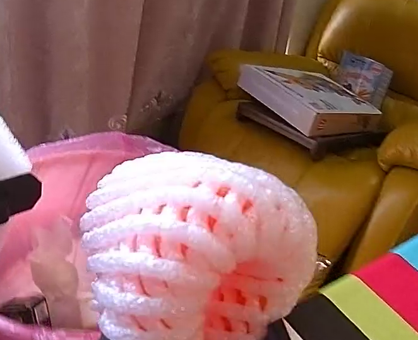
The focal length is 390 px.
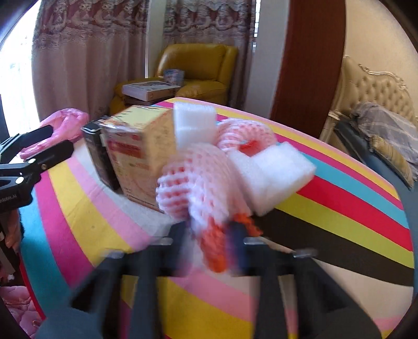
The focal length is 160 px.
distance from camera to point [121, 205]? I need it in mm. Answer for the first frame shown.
Approx. 98 mm.
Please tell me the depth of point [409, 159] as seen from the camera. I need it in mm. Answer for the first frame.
Approx. 863 mm.
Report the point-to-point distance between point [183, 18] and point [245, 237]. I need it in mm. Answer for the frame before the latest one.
Approx. 1302 mm.
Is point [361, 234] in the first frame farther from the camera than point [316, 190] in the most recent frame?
Yep.
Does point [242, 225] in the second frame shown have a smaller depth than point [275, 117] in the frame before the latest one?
Yep.
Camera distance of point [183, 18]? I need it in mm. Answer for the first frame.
Approx. 1269 mm.
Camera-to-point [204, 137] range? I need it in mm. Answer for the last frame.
Approx. 189 mm.
